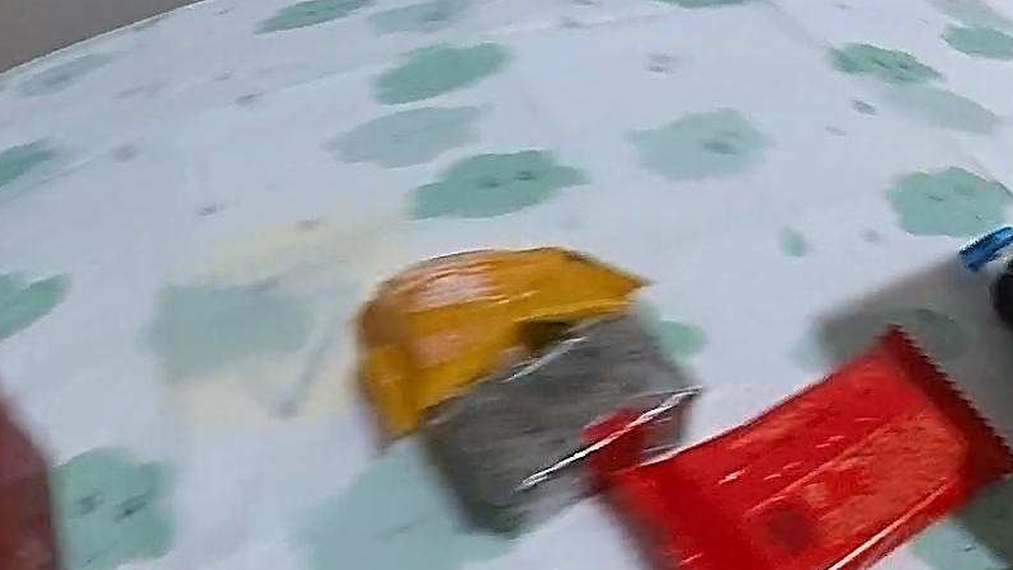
Question: To separate the red packet near (810,490) from the orange packet near (480,312) by inserting the gripper between them, on which side of the red packet near (810,490) does it enter in the image, left or right?
Answer: left

Question: An arrow drawn on the photo from the red packet near (810,490) to the orange packet near (480,312) points which way horizontally, right or left?
Answer: left

